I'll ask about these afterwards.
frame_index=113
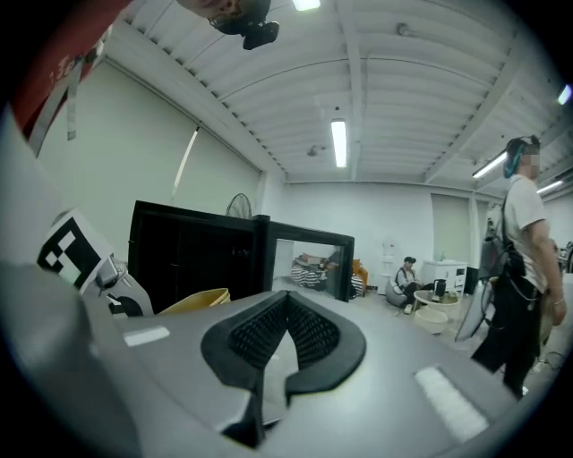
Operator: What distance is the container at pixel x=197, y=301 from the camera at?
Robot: 23 cm
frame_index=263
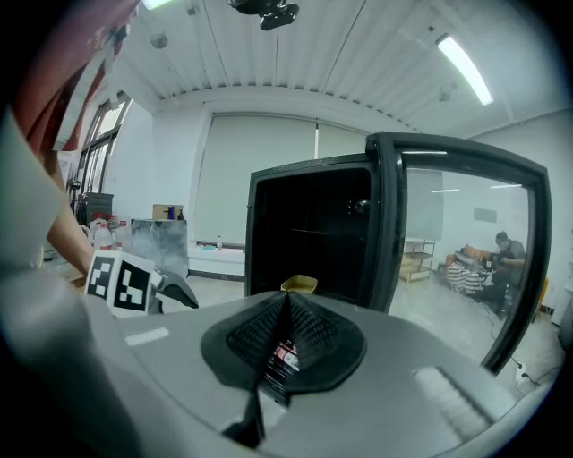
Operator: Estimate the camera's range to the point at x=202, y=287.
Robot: 145 cm
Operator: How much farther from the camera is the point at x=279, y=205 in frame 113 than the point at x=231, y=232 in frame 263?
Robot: 184 cm
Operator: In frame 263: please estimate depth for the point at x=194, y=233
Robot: 181 cm
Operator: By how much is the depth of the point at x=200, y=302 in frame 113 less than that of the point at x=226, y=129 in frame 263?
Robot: 157 cm
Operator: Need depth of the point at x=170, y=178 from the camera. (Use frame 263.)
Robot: 157 cm
